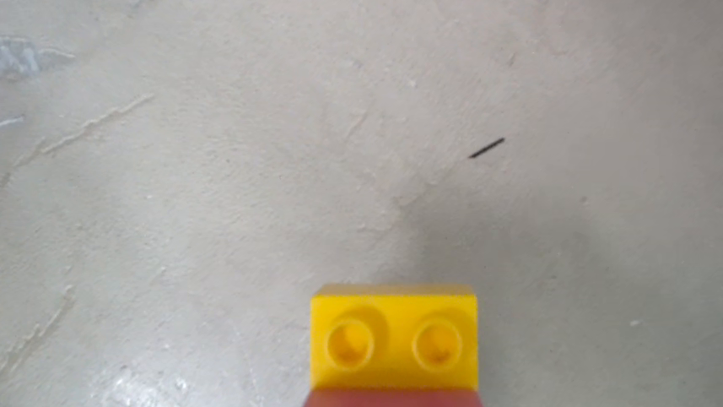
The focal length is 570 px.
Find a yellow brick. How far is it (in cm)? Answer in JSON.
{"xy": [395, 335], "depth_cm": 10.8}
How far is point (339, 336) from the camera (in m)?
0.108
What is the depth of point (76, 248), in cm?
17.0
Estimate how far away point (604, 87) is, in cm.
17.1
